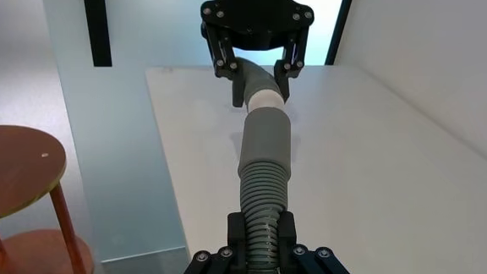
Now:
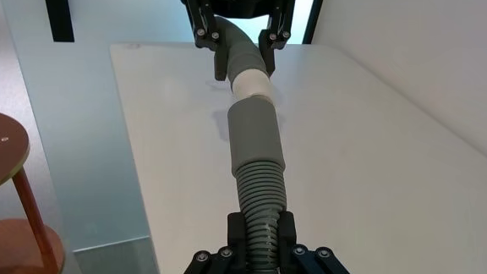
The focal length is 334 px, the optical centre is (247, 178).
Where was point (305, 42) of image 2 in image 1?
[327, 63]
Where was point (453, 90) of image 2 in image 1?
[476, 110]
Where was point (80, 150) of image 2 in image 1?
[113, 165]
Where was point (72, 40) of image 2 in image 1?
[110, 64]
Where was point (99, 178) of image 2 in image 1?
[129, 191]
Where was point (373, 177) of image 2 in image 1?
[395, 196]
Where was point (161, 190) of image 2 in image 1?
[196, 207]
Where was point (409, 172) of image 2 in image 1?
[432, 191]
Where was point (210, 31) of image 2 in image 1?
moved
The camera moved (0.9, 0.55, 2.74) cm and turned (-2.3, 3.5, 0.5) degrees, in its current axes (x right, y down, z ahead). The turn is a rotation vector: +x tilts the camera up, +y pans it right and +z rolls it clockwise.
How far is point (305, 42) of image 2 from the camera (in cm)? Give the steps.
Same point in image 1: (327, 63)
Lens distortion: small
With the camera's turn undone = (327, 63) rotated by (2.3, -3.5, -0.5) degrees = (306, 49)
Parallax in y = 49 - 42 = 7 px, too small to triangulate
Estimated depth ~ 96.4 cm
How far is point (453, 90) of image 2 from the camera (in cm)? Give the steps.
Same point in image 1: (476, 110)
Lens distortion: small
With the camera's turn undone = (476, 110) rotated by (2.3, -3.5, -0.5) degrees = (448, 97)
Parallax in y = 97 - 90 = 7 px, too small to triangulate
Estimated depth ~ 58.8 cm
